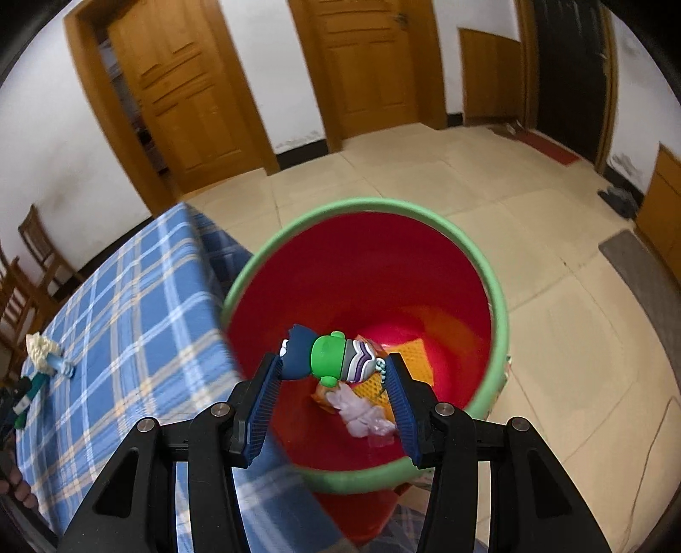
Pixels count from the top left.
<question>I'd like the distance from the camera to pixel (283, 184). Measure in m. A rough figure will do.</question>
<answer>1.5 meters</answer>
<question>Which is at less depth: pixel (233, 98) or pixel (241, 343)?</question>
<answer>pixel (241, 343)</answer>
<question>Who's closer to the camera, pixel (422, 317) or pixel (491, 319)?</question>
<answer>pixel (491, 319)</answer>
<question>Can you tell how far pixel (223, 144) is from the camera, in m? A rough figure will do.</question>
<answer>1.6 meters</answer>
<question>I want to know how far pixel (364, 146) is from the camera. Measure in m. A rough figure will do.</question>
<answer>1.6 meters</answer>
<question>Let me check the distance from pixel (223, 144) to pixel (241, 343). Measure in m. A rough figure will do.</question>
<answer>1.9 meters</answer>
